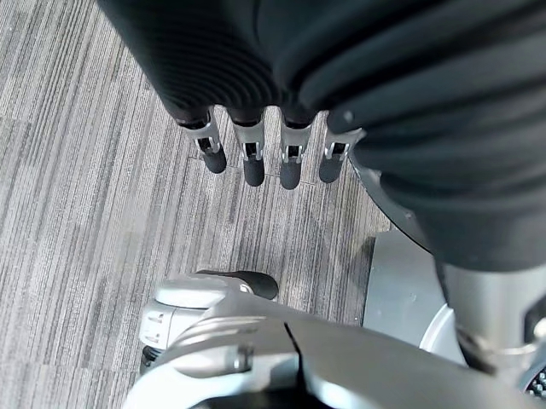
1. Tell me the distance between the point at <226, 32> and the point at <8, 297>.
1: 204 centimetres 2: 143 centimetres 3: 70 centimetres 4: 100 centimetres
3
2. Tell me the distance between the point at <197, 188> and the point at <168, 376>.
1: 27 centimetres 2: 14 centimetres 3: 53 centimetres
3
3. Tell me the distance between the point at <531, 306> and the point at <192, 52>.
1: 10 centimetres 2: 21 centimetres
1
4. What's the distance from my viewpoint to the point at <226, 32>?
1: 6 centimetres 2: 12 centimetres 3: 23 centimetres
1
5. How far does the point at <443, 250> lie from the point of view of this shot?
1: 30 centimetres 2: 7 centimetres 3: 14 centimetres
2
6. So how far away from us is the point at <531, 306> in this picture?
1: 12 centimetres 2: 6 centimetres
2
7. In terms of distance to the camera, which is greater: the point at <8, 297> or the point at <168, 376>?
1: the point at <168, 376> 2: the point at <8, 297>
2
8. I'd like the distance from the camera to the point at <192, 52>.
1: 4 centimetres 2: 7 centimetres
2
